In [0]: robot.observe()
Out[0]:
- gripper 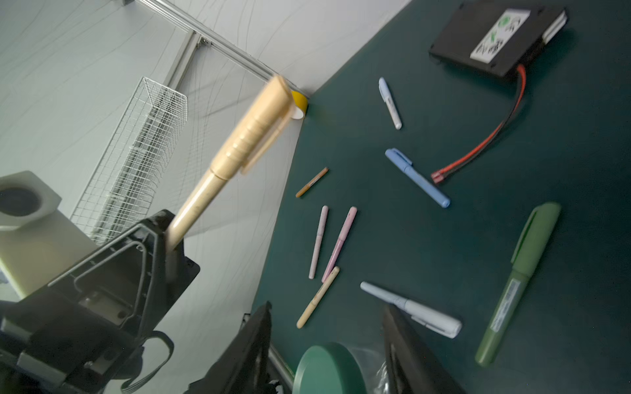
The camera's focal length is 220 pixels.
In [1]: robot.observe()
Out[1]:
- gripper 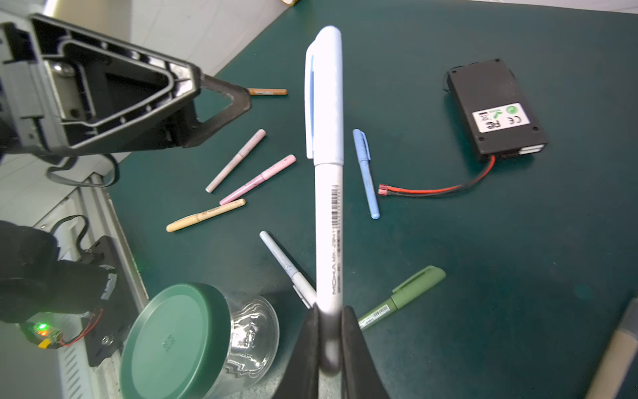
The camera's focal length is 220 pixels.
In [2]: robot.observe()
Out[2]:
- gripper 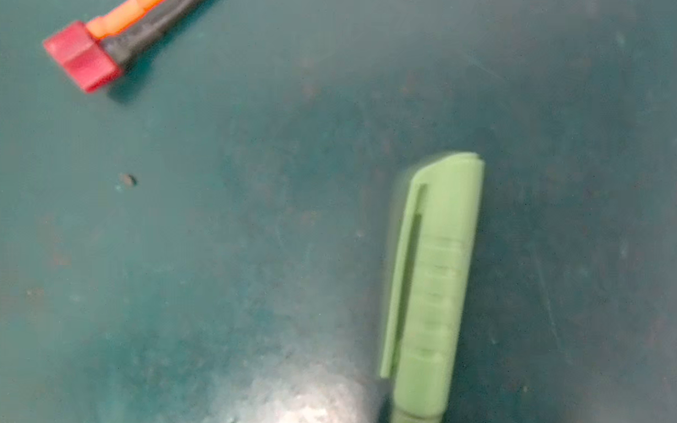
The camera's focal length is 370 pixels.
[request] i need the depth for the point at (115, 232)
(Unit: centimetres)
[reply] 12.6
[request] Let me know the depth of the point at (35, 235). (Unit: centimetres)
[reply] 13.4
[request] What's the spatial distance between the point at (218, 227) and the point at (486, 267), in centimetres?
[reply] 7.6
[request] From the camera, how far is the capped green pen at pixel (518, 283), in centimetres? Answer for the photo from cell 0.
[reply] 18.0
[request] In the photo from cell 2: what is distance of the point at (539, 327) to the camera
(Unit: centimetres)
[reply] 8.5
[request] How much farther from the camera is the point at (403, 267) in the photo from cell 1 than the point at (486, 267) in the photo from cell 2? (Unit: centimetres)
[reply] 15.6
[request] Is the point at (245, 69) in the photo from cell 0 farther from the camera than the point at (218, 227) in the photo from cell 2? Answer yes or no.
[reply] Yes
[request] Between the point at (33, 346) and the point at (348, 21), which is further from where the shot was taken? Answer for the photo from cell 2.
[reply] point at (33, 346)
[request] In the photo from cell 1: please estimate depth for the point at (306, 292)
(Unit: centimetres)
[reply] 25.3
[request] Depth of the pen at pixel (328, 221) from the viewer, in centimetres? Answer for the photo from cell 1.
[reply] 9.1
